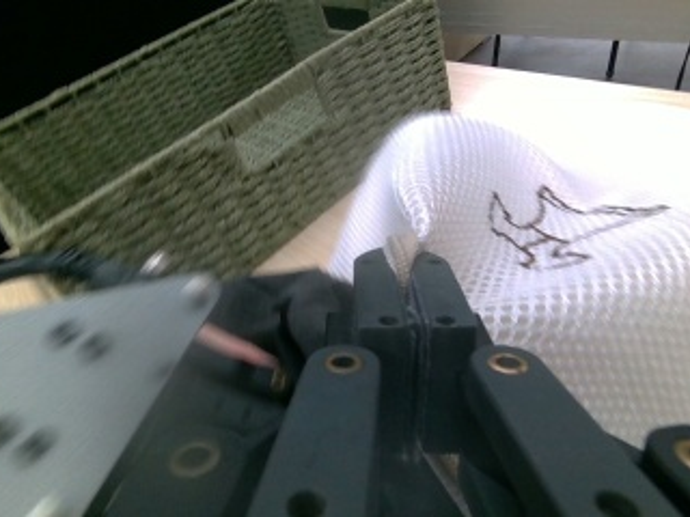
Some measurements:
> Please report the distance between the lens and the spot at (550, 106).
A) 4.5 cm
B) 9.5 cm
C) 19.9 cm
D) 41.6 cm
D
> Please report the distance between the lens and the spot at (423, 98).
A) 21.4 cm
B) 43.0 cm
B
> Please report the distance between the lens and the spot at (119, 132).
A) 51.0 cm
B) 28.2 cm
A
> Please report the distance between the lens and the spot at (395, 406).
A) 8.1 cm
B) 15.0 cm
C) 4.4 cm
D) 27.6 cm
A
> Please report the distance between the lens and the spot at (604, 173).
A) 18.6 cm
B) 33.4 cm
B
